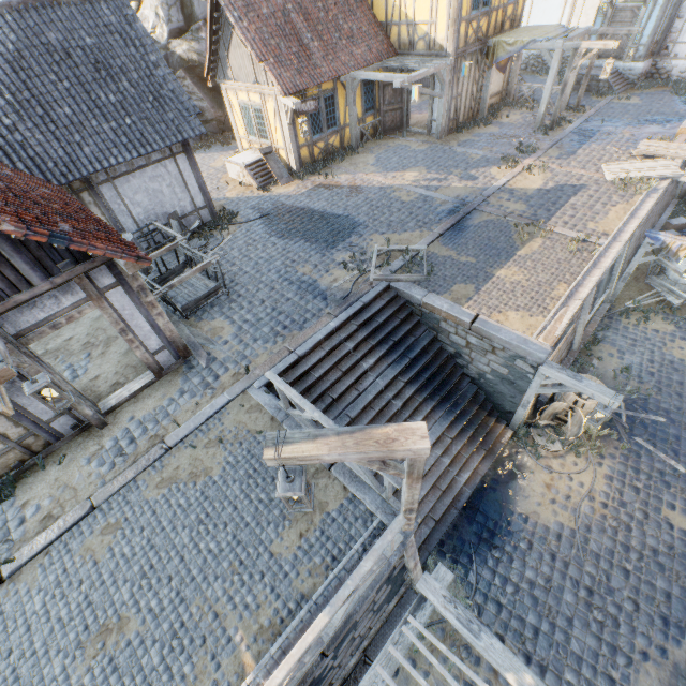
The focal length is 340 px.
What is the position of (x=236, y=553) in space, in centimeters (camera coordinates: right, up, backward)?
(-165, -325, -530)

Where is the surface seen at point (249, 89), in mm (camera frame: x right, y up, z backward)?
(-3683, 9954, -13469)

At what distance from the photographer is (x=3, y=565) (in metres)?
5.47

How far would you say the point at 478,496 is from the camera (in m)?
8.53

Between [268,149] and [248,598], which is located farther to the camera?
[268,149]

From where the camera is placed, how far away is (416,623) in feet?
15.4

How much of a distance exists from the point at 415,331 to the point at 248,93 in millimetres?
12111

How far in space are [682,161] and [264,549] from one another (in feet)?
57.4

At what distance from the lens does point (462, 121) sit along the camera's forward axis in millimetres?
16250

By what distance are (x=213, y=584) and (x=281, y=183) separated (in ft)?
44.8

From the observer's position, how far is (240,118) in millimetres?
15023

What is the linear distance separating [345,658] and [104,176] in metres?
12.8

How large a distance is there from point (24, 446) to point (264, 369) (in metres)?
4.59

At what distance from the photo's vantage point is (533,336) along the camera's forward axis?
7582mm

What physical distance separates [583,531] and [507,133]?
625 inches

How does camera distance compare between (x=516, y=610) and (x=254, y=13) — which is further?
(x=254, y=13)

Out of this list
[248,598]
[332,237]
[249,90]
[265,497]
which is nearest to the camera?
[248,598]

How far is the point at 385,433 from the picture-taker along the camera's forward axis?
3.14 metres

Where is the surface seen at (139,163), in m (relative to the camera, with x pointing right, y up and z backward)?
(-6.01, 5.32, -10.16)

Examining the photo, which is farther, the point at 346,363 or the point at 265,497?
the point at 346,363

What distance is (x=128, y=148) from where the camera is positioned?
30.2 feet

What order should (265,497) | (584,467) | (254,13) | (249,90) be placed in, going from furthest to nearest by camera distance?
(249,90)
(254,13)
(584,467)
(265,497)

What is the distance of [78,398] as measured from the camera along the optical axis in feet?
21.4
